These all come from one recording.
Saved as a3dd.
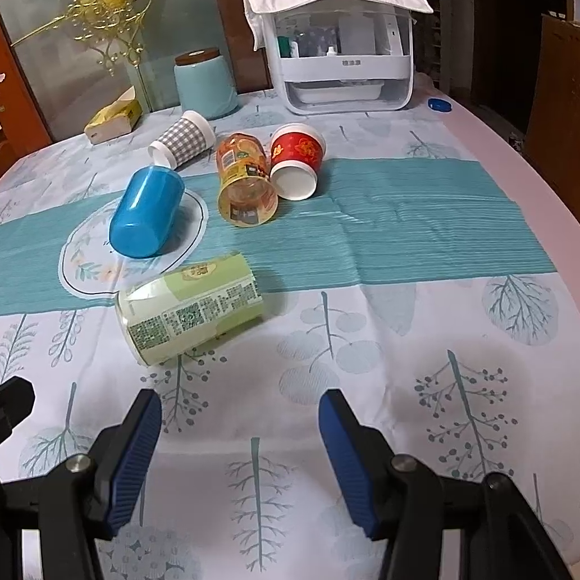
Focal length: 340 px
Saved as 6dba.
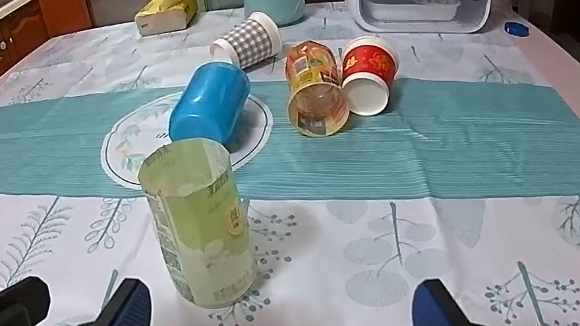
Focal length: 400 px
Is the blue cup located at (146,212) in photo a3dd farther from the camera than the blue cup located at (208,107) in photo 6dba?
No.

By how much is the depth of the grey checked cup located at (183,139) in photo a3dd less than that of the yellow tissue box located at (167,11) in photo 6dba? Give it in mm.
265 millimeters.

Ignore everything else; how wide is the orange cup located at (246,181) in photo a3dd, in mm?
52 millimeters.

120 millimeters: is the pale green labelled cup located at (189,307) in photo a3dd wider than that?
No.

